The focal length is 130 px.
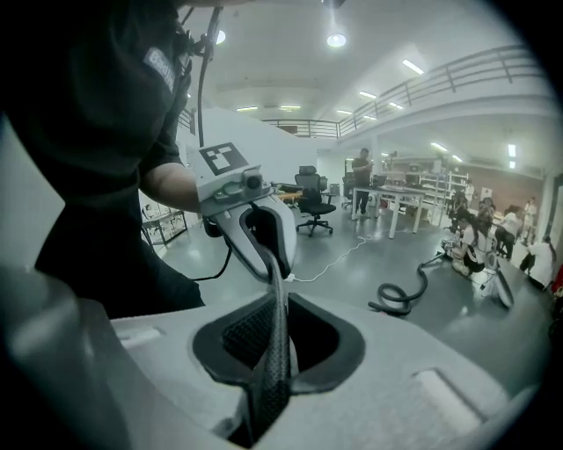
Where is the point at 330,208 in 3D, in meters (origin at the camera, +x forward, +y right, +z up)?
(1.853, 0.687, 0.235)

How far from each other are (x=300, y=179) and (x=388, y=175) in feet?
9.237

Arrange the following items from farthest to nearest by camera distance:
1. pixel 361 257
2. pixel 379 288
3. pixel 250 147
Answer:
pixel 250 147 → pixel 361 257 → pixel 379 288

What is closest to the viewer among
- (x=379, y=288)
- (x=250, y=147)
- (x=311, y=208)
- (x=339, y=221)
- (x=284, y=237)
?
(x=284, y=237)

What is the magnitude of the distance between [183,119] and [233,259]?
162.95 inches

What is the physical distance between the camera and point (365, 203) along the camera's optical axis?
2.523m

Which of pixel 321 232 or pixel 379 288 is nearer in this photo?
pixel 379 288

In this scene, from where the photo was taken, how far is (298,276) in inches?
44.05

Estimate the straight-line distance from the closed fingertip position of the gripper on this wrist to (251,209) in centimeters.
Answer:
10.8

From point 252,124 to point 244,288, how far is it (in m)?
3.869

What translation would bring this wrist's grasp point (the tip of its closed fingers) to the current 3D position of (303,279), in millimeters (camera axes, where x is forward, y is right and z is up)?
(971, 186, -411)

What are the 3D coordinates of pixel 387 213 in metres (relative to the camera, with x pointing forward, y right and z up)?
(2.805, 2.612, 0.294)

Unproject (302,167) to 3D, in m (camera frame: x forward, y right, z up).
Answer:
(2.055, 0.313, 0.942)

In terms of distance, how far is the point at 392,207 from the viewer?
3.295m

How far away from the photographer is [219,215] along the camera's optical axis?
0.531 ft

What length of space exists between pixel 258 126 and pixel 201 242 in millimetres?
3248

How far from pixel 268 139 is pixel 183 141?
7.442 feet

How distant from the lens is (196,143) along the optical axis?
118.48 inches

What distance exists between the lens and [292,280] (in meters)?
1.066

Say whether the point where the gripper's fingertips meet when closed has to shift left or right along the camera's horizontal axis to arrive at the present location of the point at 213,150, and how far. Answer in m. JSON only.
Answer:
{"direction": "left", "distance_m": 0.099}

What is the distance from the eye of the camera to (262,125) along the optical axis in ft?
10.214

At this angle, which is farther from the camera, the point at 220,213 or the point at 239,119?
the point at 239,119

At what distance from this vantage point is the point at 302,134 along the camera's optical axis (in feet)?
15.448

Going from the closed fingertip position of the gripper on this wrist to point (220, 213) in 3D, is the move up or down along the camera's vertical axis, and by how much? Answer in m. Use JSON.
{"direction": "up", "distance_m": 0.068}

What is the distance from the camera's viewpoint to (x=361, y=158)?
2.220 m

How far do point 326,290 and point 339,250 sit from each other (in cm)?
64.4

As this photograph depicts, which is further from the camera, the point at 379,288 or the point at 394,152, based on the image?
the point at 394,152
